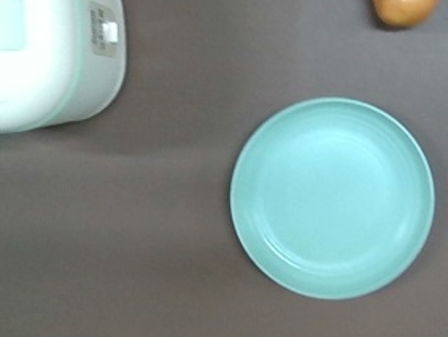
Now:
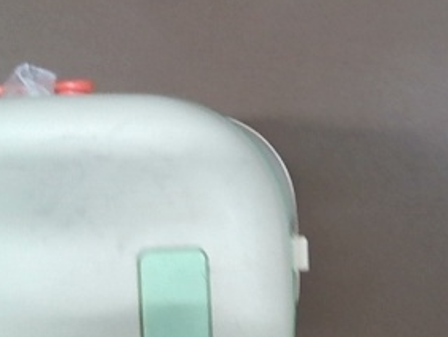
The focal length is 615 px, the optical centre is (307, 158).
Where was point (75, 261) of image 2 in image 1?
out of view
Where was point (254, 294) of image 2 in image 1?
[48, 15]
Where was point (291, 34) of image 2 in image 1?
out of view
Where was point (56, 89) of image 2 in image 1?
out of view
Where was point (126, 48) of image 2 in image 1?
out of view
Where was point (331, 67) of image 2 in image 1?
out of view
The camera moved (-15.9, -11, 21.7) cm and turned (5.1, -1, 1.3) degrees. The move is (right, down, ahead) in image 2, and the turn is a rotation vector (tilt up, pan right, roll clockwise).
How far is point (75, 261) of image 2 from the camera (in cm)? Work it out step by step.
Match in image 1: out of view, so can't triangulate
Estimated depth ≈ 22.1 cm
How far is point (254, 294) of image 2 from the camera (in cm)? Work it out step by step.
Match in image 1: (48, 15)
Lens distortion: small
Corrected for the turn = (48, 15) rotated by (-5.1, 1, -1.3) degrees = (62, 78)
Disparity in y = 78 - 294 = -216 px
Pixels from centre = 78 - 158 = -80 px
Depth = (focal length * move down - pixels from centre * move ahead) / disparity = (615 * (-11) - (-80) * 21.7) / (-216) = (-6765 - (-1736)) / (-216) = -5029 / (-216) = 23.3 cm
